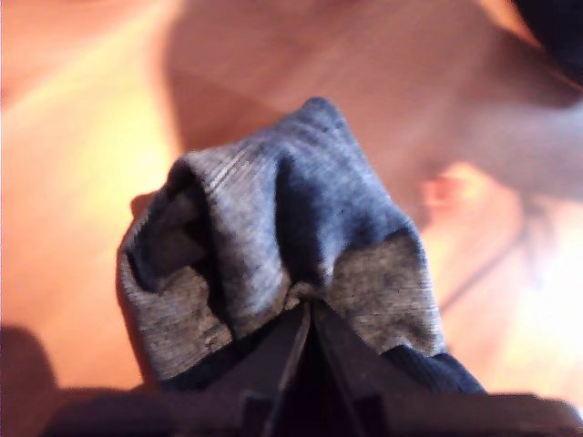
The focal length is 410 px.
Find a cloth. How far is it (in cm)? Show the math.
Position in the image: (274, 218)
Edges: (135, 314), (405, 215)
Span in pixels = √((405 − 135)² + (314 − 215)²) = 288 px
Actual span ≈ 8.0 cm
Depth = focal length × actual span / span in pixels = 410 × 8.0 / 288 = 11.4 cm
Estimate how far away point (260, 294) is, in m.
0.104
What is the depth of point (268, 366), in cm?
8.9
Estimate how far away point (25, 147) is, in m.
0.109
